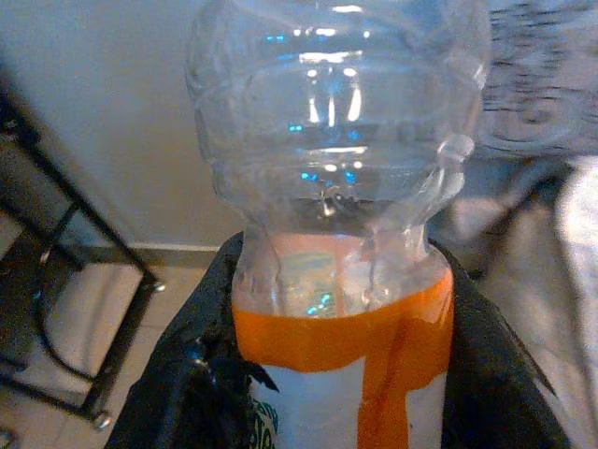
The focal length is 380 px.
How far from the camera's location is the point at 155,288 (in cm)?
102.0

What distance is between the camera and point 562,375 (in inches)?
10.72

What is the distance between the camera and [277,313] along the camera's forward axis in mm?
61

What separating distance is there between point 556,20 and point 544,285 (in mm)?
195

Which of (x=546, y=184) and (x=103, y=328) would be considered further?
(x=103, y=328)

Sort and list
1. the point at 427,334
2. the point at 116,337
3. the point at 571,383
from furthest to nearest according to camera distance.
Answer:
the point at 116,337
the point at 571,383
the point at 427,334

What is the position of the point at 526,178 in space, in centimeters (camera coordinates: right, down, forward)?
(20.4, -3.9, 33.6)

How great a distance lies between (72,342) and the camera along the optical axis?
0.914 metres

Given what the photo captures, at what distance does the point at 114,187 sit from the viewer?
2.829ft

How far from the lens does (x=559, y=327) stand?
0.909 feet

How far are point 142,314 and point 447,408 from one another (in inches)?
40.85

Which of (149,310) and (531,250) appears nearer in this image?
(531,250)

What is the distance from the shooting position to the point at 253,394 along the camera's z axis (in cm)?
6.1

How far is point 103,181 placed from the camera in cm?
85.5

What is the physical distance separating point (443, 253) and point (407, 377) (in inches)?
1.03

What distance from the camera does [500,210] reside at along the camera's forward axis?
37.3 centimetres

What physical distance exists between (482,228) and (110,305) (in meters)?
0.901

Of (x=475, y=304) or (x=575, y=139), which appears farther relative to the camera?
(x=575, y=139)

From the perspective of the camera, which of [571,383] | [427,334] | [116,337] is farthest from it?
[116,337]

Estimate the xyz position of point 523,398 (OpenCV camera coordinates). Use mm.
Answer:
(33, 26, 55)

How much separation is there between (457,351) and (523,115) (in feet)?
1.026

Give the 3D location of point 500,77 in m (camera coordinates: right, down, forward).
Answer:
(0.162, -0.116, 0.301)
